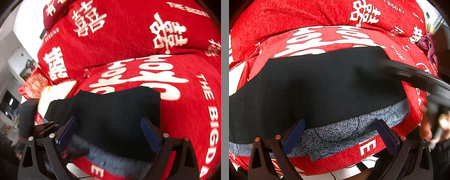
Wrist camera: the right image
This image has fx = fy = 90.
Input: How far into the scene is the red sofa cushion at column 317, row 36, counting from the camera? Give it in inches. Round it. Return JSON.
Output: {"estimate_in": 10}
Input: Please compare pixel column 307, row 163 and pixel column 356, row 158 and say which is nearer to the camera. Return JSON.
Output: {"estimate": "pixel column 307, row 163"}
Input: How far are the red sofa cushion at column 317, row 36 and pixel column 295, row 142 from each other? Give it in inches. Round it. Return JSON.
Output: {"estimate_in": 13}
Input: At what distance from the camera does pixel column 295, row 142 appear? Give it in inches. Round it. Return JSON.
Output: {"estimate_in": 3}
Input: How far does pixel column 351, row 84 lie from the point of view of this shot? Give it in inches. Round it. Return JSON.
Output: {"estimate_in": 5}
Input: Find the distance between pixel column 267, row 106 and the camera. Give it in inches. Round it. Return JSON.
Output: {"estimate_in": 4}
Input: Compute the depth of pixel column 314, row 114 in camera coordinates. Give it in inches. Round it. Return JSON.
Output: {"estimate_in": 5}
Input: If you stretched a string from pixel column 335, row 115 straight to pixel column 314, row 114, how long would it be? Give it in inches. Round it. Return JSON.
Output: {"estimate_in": 1}
